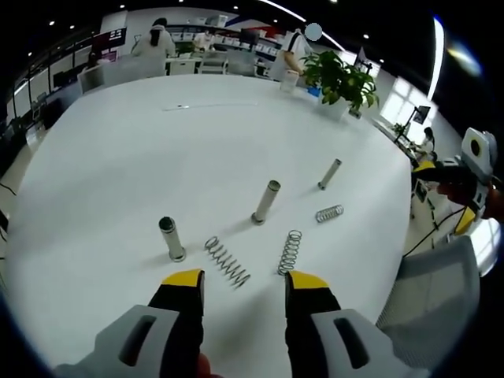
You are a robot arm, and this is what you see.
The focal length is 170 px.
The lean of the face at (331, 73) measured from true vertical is 7°.
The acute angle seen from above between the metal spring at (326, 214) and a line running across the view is 23°.
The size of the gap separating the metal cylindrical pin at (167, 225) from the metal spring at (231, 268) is 0.020 m.
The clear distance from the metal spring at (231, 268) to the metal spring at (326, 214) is 0.120 m.
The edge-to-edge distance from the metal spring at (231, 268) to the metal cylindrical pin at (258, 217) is 0.046 m.
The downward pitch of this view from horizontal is 44°.
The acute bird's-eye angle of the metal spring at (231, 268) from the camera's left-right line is 49°.
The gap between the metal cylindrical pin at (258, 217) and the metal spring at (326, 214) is 0.076 m.
